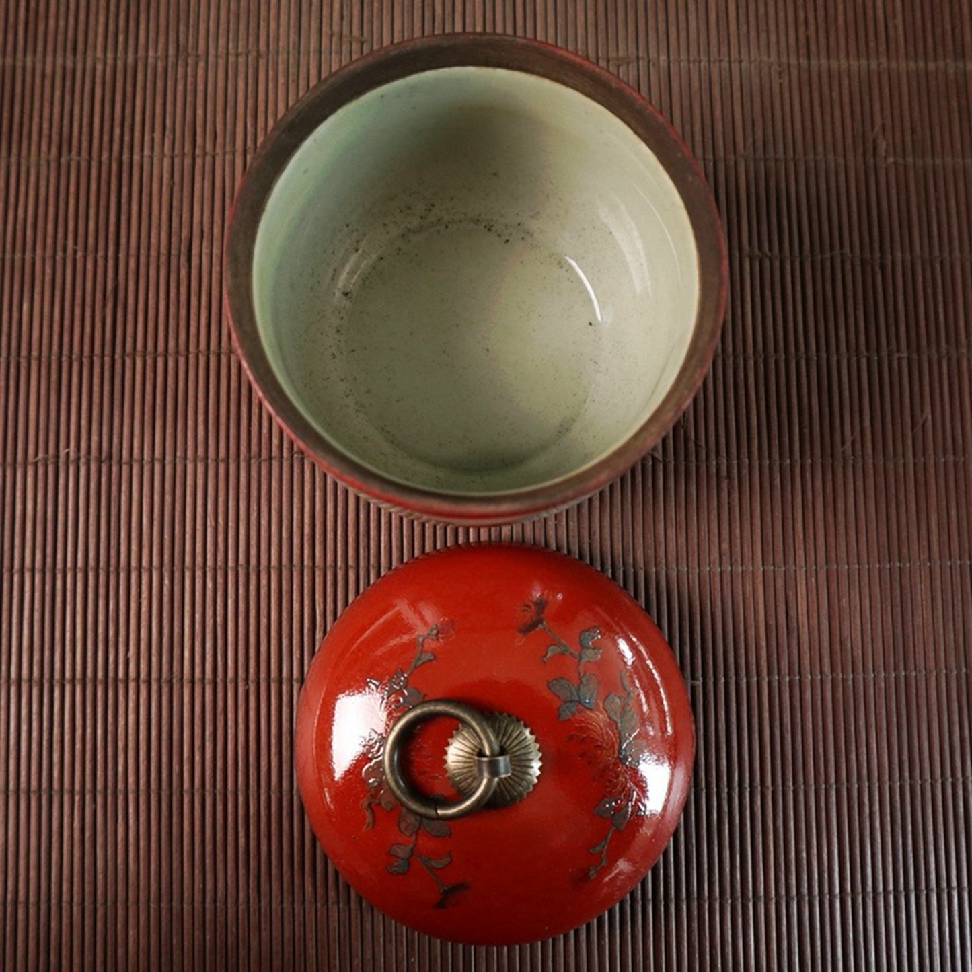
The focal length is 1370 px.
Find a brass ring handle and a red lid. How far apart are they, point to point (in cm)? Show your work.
Brass ring handle: at (485, 760), depth ≈ 24.6 cm
Red lid: at (543, 749), depth ≈ 26.7 cm
Gap across the image ≈ 1.2 cm
Depth gap = 26.7 − 24.6 = 2.1 cm
Total distance = √(gap across the image² + depth gap²) = √(1.2² + 2.1²) = 2.4 cm
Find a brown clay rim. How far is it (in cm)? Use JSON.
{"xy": [480, 57], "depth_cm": 27.3}
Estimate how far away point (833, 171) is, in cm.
33.8
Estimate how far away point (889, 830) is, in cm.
32.0
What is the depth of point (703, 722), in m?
0.32
